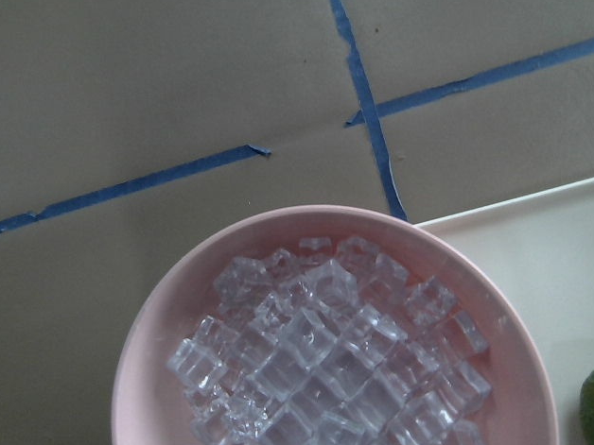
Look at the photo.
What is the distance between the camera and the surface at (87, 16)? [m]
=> Roughly 0.353 m
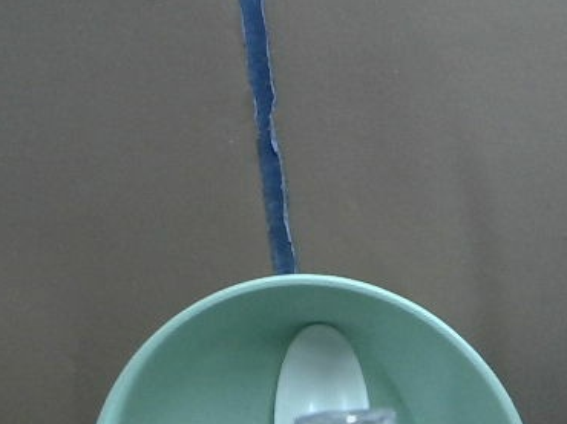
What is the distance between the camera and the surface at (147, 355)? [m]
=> Roughly 0.223 m
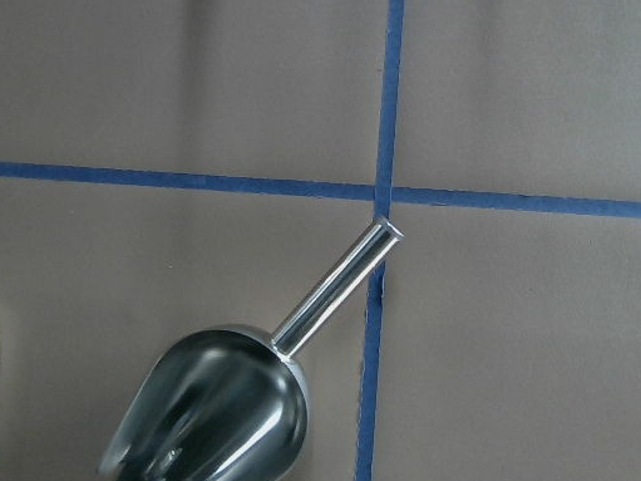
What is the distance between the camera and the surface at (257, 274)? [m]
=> Roughly 0.376 m
